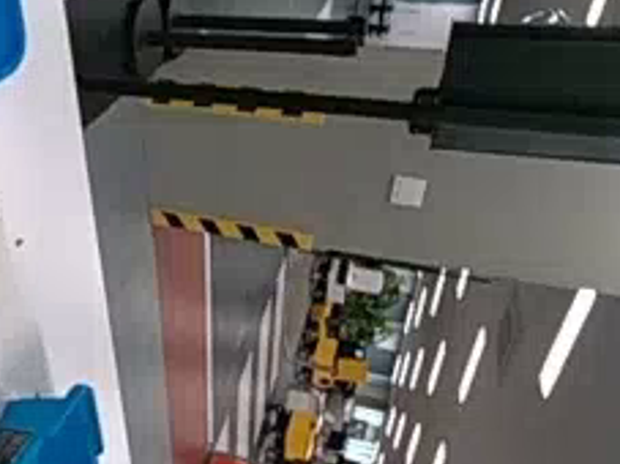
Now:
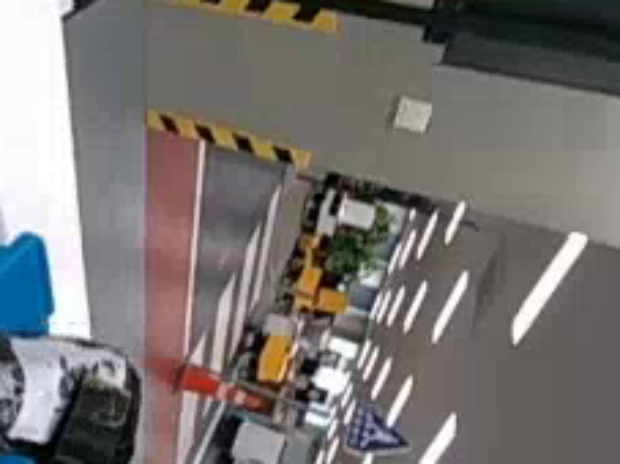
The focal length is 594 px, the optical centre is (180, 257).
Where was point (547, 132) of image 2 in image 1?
[540, 195]
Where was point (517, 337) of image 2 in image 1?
[546, 391]
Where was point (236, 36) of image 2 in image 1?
[231, 136]
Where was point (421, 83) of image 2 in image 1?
[413, 162]
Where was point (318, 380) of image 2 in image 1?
[347, 453]
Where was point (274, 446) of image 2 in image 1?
out of view
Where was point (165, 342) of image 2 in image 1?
[189, 432]
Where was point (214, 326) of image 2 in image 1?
[236, 409]
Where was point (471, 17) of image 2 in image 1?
[450, 108]
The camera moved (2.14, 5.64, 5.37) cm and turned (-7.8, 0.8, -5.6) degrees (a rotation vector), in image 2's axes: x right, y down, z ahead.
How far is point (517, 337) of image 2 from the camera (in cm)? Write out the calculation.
Same point in image 1: (546, 391)
Lens distortion: small
Without the rotation = (546, 391) rotated by (7.8, -0.8, 5.6) degrees = (515, 341)
Parallax in y = 341 - 337 = 4 px, too small to triangulate
Depth by eye ≈ 481.8 cm
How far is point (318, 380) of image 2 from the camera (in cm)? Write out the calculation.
Same point in image 1: (347, 453)
Lens distortion: small
Without the rotation = (347, 453) rotated by (7.8, -0.8, 5.6) degrees = (317, 380)
Parallax in x = 317 - 318 = -1 px, too small to triangulate
Depth by eye ≈ 1040.1 cm
